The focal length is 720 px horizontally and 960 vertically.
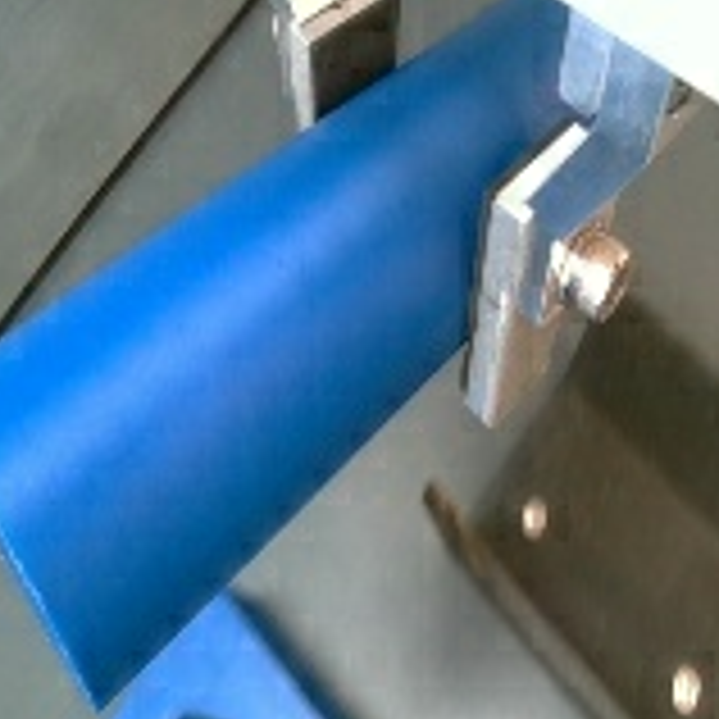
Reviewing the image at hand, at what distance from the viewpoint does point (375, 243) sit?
120 mm

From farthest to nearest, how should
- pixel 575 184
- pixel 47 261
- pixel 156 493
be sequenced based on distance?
pixel 47 261 > pixel 575 184 > pixel 156 493

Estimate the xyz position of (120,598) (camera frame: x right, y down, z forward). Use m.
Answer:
(-0.032, 0.024, 0.094)

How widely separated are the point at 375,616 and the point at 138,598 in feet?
0.743

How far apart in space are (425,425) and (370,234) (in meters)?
0.216

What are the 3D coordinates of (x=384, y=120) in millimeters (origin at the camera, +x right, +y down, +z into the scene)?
(5, -32, 131)

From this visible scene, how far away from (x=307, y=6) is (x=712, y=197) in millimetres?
255

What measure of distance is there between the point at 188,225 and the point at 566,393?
9.06 inches

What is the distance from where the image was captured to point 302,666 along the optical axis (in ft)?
0.995

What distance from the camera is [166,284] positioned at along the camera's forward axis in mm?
106

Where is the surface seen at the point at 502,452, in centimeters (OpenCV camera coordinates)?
(6.4, 3.2, 31.8)

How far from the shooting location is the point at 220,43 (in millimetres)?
429

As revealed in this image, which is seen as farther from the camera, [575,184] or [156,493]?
[575,184]

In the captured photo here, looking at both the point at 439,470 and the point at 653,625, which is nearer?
the point at 653,625

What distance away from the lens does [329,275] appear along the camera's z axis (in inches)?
4.51

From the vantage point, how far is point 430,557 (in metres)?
0.312

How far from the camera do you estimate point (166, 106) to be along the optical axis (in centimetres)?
42.4

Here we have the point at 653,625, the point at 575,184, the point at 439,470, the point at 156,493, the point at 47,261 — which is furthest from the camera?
the point at 47,261

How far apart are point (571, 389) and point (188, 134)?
24.1 cm

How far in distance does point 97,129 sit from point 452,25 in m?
0.199

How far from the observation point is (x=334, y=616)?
0.315 meters

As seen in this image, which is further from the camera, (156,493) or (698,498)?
(698,498)

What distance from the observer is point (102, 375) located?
9.7 cm
